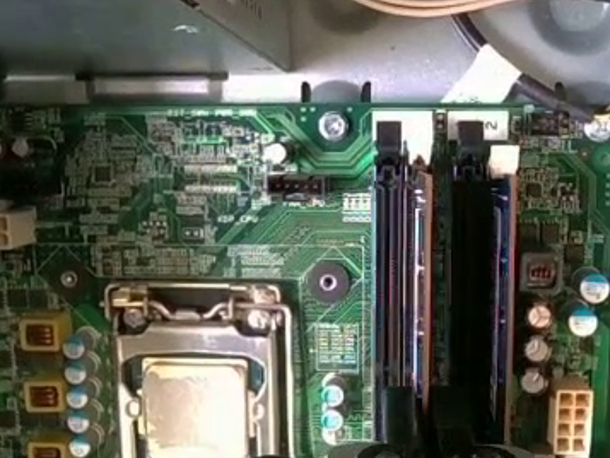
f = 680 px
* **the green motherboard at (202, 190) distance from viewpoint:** 19.3 cm
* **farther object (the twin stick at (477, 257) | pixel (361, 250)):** pixel (361, 250)
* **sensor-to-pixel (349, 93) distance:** 19.3 cm
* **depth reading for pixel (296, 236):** 19.1 cm
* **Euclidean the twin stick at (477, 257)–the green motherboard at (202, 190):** 7.9 cm
